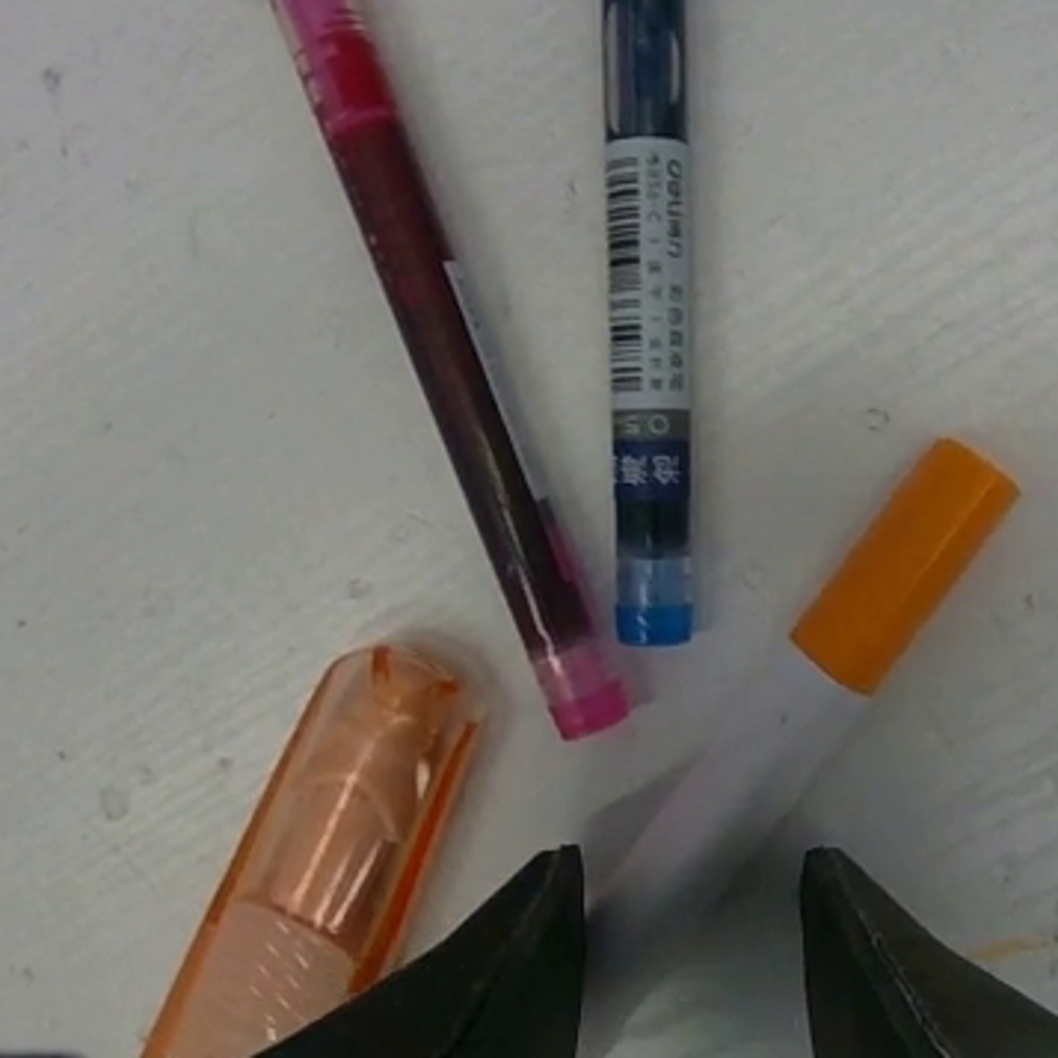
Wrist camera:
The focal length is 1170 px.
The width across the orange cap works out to 11 mm.
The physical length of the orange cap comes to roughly 31 mm.
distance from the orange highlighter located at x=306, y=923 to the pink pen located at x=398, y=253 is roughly 83 mm
